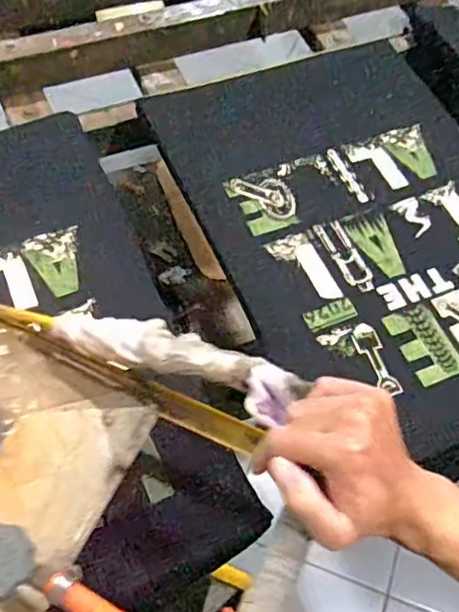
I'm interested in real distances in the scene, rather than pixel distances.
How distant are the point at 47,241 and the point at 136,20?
37.9 centimetres

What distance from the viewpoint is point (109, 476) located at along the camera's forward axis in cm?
54.1

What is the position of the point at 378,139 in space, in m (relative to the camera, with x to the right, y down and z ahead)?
(0.201, -0.219, 0.850)

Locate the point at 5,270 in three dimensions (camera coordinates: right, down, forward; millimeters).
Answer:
(-254, -37, 718)

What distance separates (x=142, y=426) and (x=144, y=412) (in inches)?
0.50

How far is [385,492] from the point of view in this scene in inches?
14.98

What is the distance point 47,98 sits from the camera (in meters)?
0.904

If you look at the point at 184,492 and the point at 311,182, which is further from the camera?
the point at 311,182

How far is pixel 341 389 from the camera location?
41.9 centimetres

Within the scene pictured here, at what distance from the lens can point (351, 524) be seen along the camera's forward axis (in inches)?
14.49

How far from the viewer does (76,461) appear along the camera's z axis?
1.722 feet

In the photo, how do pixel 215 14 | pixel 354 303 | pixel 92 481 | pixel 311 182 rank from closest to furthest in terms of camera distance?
pixel 92 481 < pixel 354 303 < pixel 311 182 < pixel 215 14

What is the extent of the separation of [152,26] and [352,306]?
507mm

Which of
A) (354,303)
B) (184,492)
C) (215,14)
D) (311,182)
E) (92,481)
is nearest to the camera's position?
(92,481)

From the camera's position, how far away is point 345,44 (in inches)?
40.49

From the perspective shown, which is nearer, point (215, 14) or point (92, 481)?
point (92, 481)

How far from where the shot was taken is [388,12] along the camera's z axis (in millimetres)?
1030

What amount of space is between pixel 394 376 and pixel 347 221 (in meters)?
0.212

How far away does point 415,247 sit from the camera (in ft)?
2.510

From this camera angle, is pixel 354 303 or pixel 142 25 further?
pixel 142 25

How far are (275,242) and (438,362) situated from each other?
0.236m

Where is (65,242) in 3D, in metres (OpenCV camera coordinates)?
(-0.192, -0.071, 0.742)

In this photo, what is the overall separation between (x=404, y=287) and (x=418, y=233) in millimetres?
86
